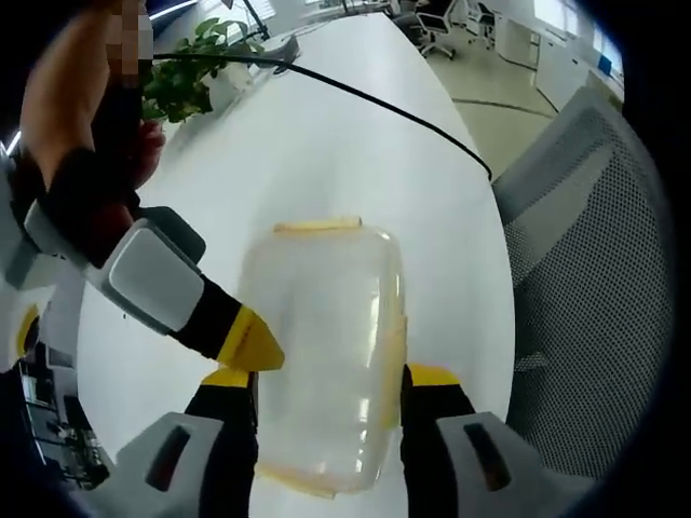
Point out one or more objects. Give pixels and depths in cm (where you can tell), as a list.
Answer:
- clear plastic food container (324, 356)
- white counter (324, 152): 28.1 cm
- potted plant (189, 70)
- grey mesh chair (588, 248)
- yellow latch (316, 226): 23.7 cm
- black cable (379, 103)

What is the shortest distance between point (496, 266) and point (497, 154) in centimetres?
135.3

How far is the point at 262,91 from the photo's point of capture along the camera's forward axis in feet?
1.47

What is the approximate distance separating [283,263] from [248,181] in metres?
0.15

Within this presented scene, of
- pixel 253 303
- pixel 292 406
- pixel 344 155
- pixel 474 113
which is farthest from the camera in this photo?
pixel 474 113

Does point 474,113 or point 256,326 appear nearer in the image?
point 256,326

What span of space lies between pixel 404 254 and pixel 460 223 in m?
0.07

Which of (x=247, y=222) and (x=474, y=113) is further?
(x=474, y=113)

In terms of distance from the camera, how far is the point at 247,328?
8.0 centimetres

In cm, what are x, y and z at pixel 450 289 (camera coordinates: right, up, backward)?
(9.5, -2.6, -18.1)

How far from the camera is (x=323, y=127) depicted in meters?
0.30

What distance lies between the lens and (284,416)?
17.3 centimetres

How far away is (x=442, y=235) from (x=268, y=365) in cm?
18.2

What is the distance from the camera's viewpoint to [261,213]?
0.879 feet

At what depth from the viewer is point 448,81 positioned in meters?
1.39

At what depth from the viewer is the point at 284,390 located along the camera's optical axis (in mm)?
183

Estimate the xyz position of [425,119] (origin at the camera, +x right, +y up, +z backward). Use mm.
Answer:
(121, 201, -264)

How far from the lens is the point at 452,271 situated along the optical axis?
0.19 m
